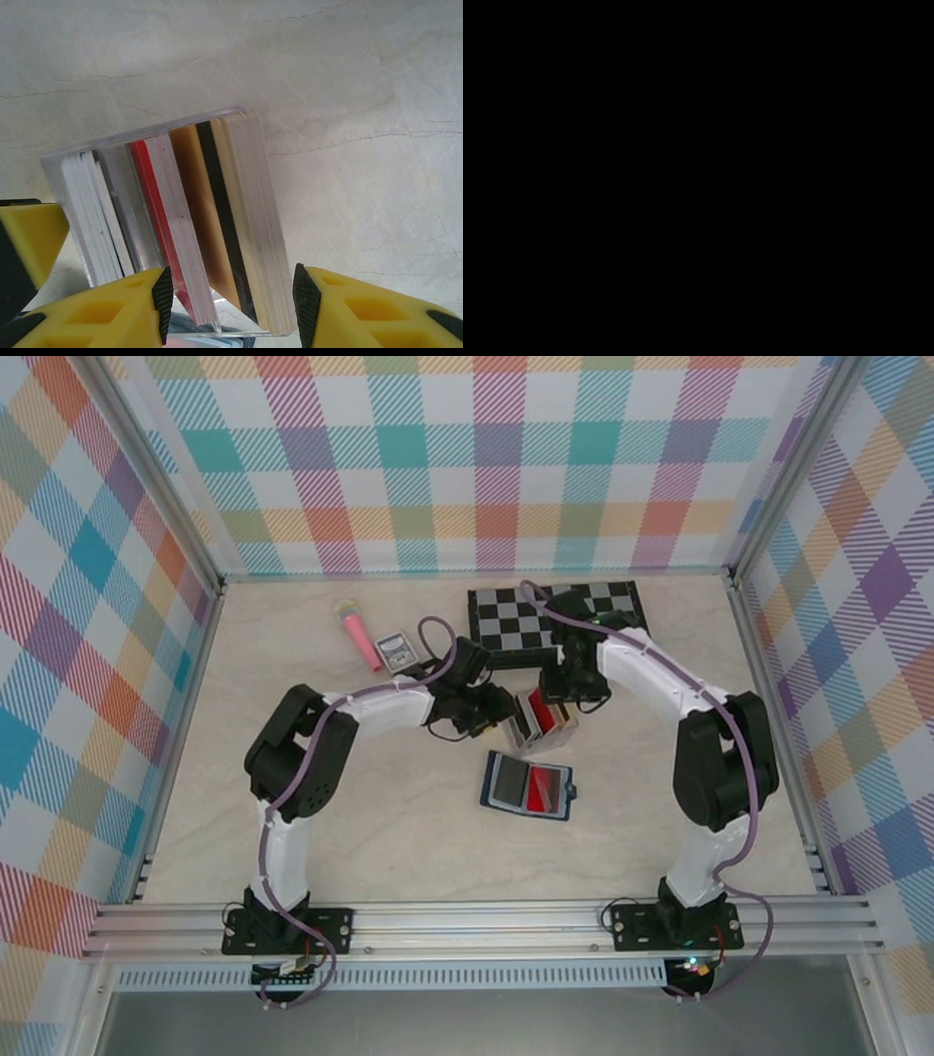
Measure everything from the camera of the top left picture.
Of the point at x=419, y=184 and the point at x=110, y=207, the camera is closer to the point at x=110, y=207.
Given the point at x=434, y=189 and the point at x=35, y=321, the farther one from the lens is the point at x=434, y=189.
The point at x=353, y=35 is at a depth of 0.16m.
